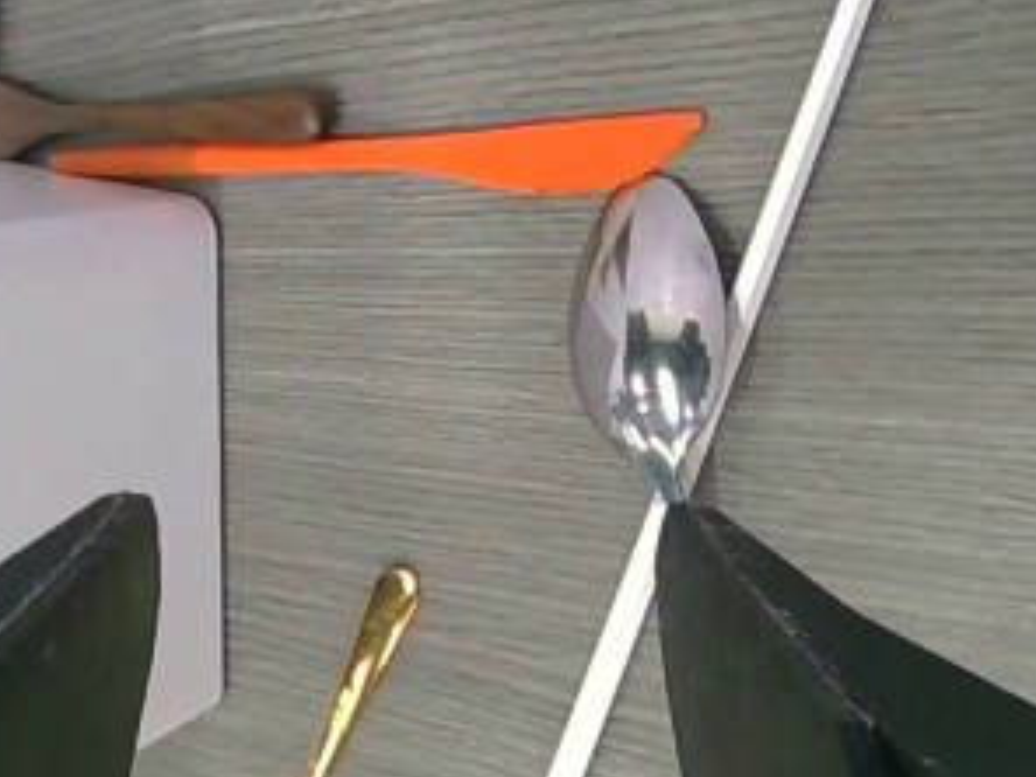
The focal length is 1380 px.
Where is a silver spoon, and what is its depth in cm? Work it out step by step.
Pixel: (649, 320)
Opposite edges: (647, 180), (647, 481)
Apparent span = 481 - 180 = 301 px
Physical span ≈ 5.7 cm
Distance = focal length * physical span / apparent span = 1380 * 5.7 / 301 = 26.1 cm
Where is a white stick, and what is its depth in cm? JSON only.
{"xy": [617, 638], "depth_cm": 28.5}
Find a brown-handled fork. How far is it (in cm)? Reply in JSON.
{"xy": [26, 120], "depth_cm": 36.8}
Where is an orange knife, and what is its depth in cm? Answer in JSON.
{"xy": [579, 155], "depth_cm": 26.9}
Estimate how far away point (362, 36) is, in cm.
29.7
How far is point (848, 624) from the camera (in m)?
0.104
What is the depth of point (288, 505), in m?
0.342
